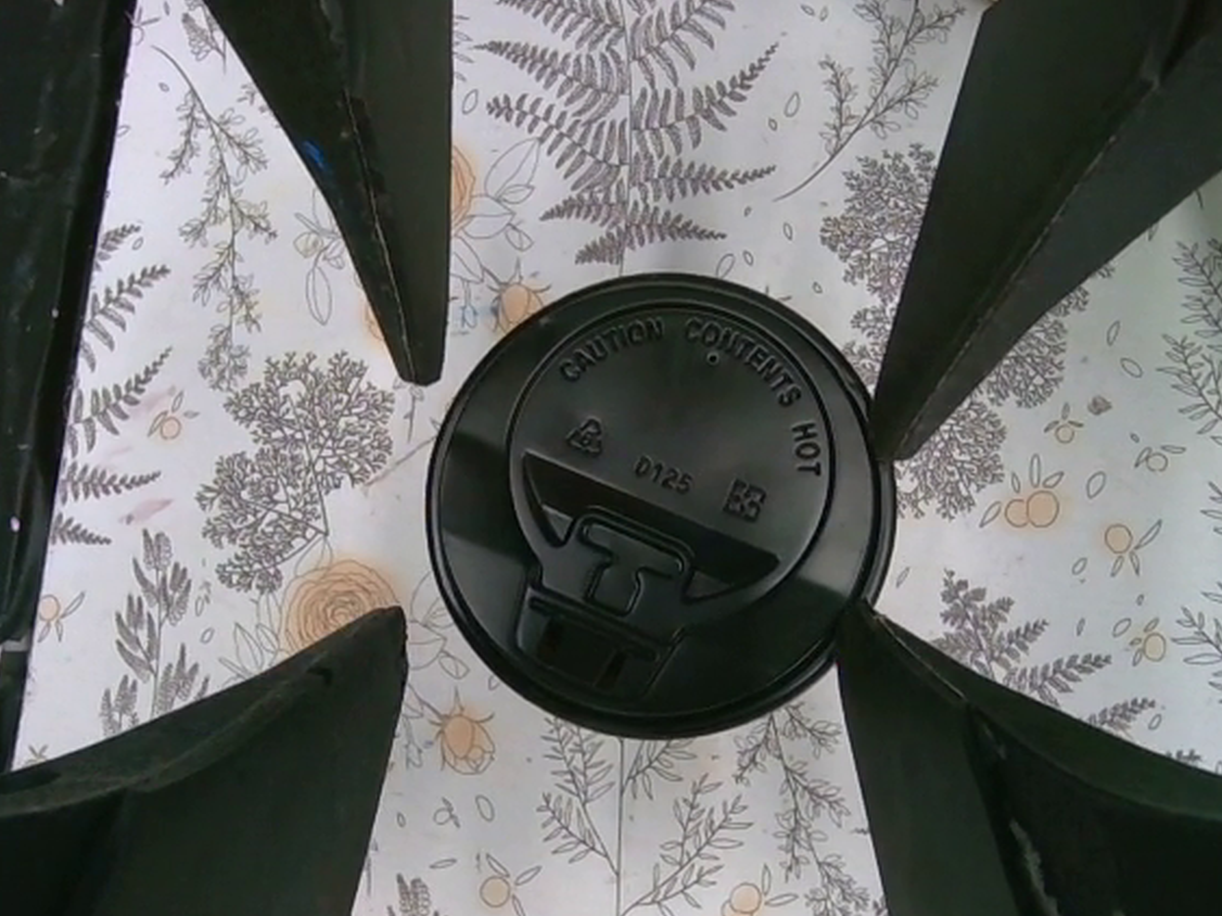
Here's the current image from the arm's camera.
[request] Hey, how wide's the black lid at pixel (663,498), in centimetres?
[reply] ~8.4 centimetres
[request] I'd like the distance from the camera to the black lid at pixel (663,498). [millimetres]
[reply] ~153 millimetres
